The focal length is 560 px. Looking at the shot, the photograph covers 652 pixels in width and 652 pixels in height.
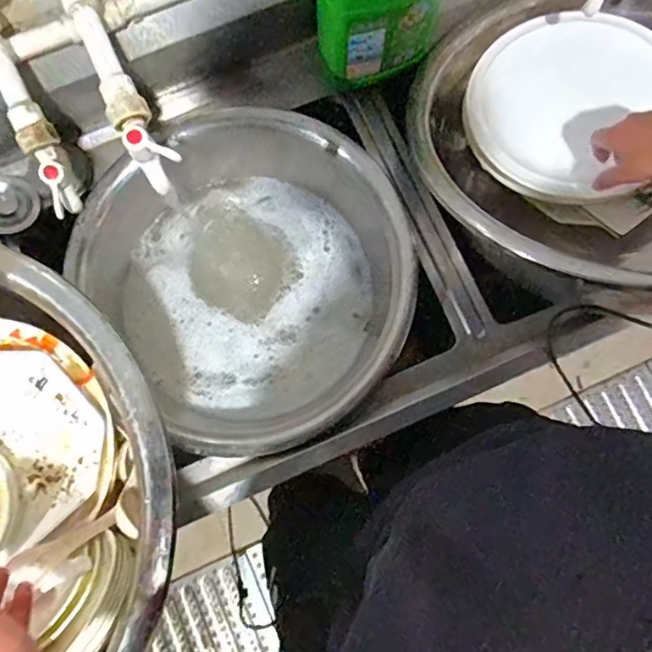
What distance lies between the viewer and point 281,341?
83.2 cm

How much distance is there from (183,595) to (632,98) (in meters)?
1.432

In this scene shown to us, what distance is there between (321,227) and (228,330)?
0.214 metres

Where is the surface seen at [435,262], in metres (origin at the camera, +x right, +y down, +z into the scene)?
(0.150, -0.086, 0.771)

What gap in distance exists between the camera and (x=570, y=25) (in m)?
0.812

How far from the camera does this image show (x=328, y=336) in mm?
835

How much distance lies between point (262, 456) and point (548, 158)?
2.300ft

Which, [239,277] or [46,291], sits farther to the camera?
[239,277]

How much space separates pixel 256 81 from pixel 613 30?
0.510 meters

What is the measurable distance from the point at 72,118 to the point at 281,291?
1.222 feet

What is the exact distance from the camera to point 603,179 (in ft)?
2.220

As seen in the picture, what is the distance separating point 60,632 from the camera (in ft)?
1.740

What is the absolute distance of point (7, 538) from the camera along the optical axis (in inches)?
22.33

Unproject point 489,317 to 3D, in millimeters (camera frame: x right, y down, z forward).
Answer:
(221, -12, 765)

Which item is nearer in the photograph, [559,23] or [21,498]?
[21,498]

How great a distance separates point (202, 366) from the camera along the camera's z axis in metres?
0.828

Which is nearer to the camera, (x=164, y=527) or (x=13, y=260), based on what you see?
(x=164, y=527)

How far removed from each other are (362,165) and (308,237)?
0.510 ft

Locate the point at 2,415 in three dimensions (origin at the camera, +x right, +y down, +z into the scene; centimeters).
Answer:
(-34.6, 9.6, 60.2)

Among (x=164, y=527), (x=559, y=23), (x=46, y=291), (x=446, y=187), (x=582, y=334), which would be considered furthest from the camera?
(x=559, y=23)

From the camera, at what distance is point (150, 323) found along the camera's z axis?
2.719 ft

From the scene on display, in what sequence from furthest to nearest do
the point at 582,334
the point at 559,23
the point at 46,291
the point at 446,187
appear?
the point at 559,23 → the point at 582,334 → the point at 446,187 → the point at 46,291

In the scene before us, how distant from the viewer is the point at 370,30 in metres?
0.688
